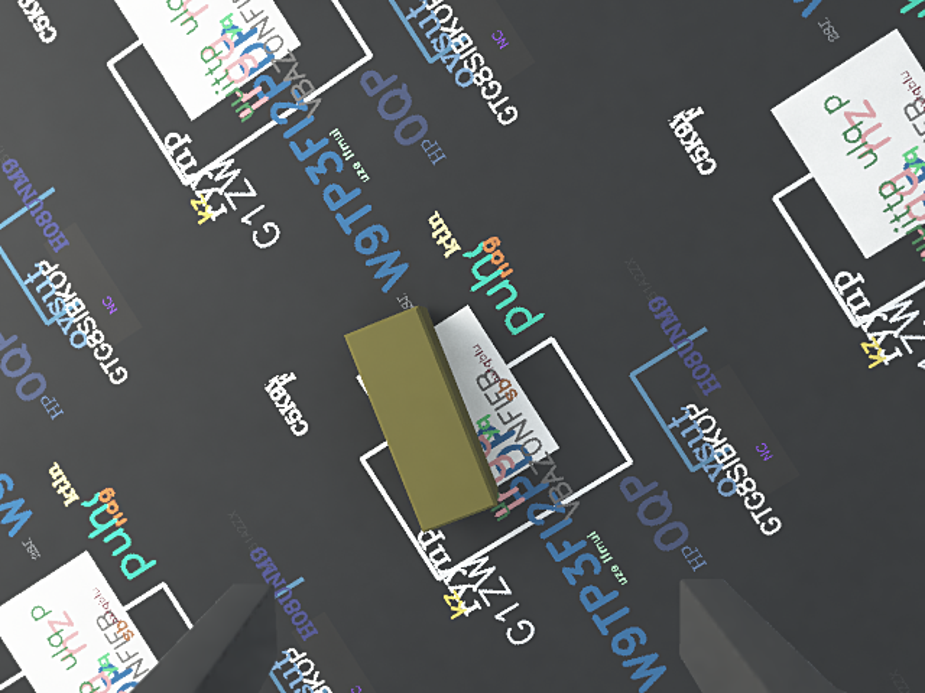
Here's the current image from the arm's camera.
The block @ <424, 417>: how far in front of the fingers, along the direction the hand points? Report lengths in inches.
4.5

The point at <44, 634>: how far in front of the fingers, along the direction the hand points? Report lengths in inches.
5.9

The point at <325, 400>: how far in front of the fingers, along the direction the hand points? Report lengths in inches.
5.8

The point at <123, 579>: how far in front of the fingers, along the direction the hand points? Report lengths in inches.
5.8

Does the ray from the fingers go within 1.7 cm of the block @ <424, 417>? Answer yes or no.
no

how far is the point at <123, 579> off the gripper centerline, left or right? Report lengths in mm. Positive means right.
-170

